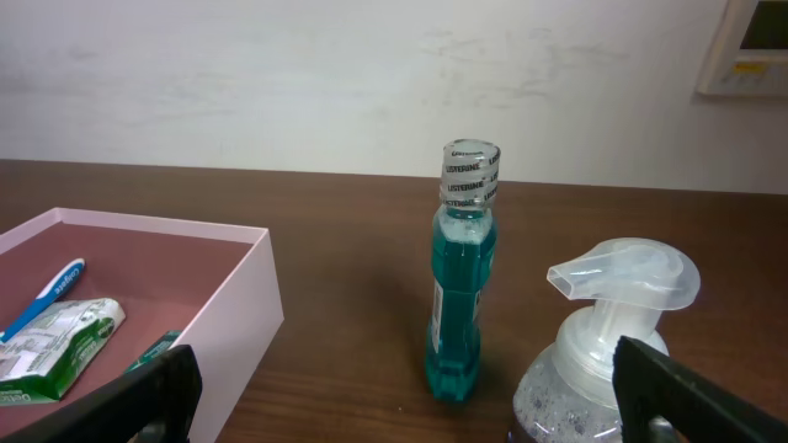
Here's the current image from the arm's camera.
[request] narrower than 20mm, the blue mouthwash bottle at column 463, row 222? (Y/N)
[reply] N
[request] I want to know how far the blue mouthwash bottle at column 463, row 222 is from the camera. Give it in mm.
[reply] 217mm
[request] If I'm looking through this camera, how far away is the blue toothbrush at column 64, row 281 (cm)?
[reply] 33.4cm
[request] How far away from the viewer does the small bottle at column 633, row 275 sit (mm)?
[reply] 138mm
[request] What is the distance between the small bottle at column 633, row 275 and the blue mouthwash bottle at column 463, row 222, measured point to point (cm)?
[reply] 9.2cm
